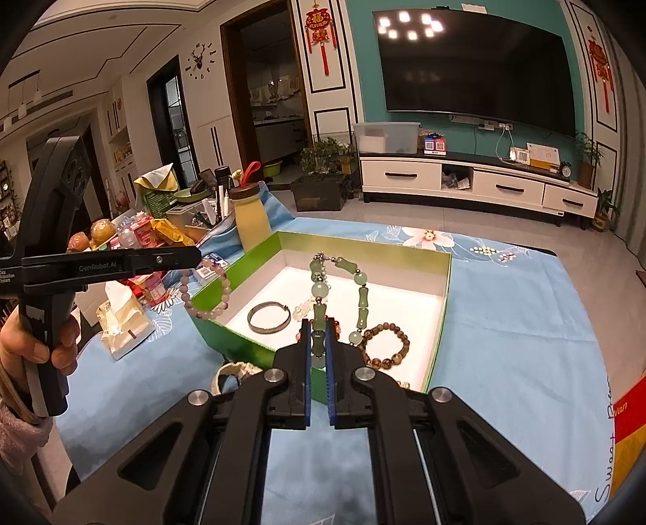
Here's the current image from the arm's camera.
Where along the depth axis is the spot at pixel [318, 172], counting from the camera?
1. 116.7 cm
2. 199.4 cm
2
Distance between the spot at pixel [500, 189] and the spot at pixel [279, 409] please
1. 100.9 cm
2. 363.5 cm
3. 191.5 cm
3
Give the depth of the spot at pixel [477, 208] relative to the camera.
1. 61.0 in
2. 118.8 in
1
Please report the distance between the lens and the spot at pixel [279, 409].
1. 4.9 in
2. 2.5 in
2
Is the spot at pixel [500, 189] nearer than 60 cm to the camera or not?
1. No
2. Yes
1
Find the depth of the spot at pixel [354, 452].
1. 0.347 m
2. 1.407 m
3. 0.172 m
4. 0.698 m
3
